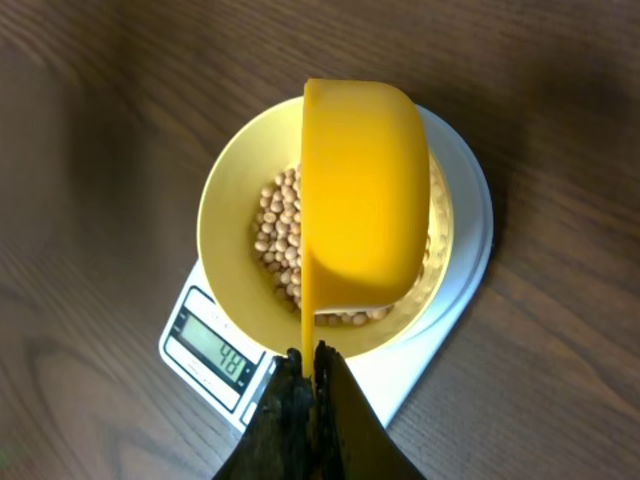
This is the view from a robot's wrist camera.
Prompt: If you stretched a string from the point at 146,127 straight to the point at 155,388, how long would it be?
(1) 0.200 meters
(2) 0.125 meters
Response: 1

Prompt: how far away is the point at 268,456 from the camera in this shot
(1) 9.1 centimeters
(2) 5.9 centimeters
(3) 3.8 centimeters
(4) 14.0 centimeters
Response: 2

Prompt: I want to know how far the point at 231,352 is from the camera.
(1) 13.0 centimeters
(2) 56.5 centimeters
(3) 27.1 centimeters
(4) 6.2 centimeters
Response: 3

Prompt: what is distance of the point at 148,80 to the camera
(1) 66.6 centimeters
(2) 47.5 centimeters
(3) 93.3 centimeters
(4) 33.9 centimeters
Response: 4

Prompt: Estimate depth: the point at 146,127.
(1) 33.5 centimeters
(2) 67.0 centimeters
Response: 1

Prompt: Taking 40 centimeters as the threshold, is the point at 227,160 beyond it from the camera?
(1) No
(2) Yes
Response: 1

